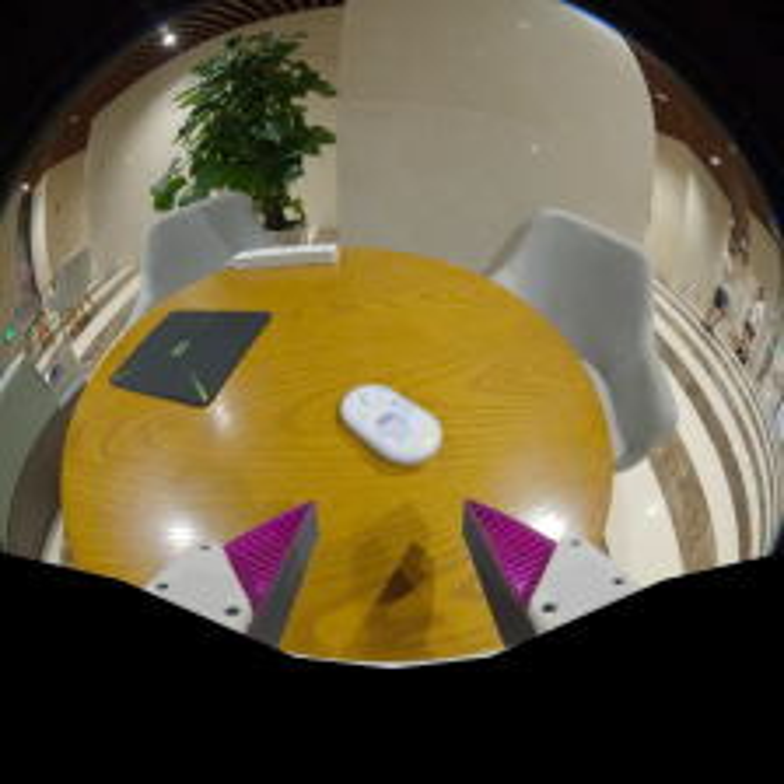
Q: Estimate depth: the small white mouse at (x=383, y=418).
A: The camera is 277 millimetres from the small white mouse at (x=383, y=418).
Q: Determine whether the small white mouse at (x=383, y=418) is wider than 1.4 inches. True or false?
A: true
